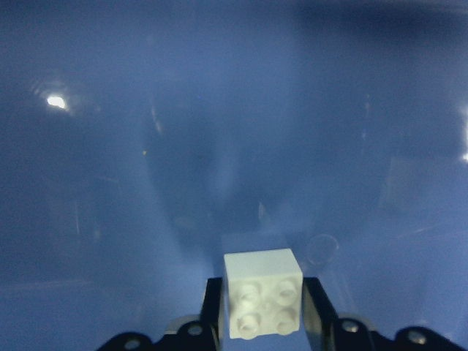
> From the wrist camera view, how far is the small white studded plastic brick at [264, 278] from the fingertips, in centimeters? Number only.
2.6
